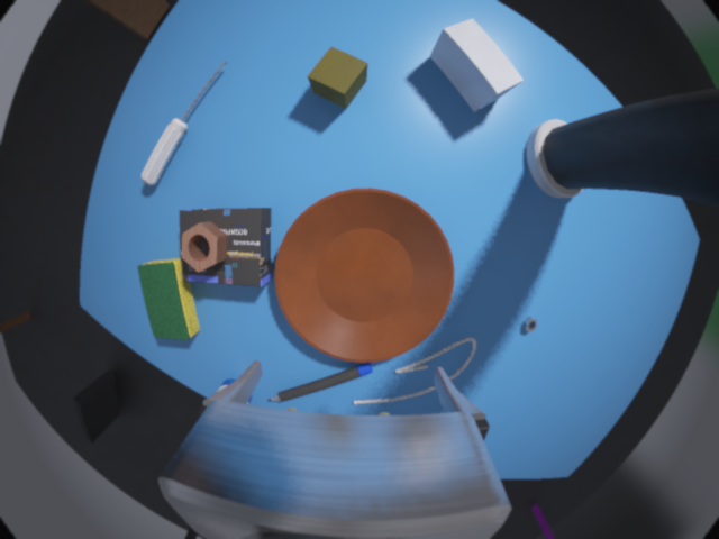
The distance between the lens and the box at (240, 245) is 9 inches.
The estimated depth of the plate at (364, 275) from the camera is 10 inches.
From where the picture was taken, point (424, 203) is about 10 inches away.
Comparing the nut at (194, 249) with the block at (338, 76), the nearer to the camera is the block.
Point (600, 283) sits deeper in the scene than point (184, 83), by 2 inches.
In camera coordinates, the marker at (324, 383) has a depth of 11 inches.
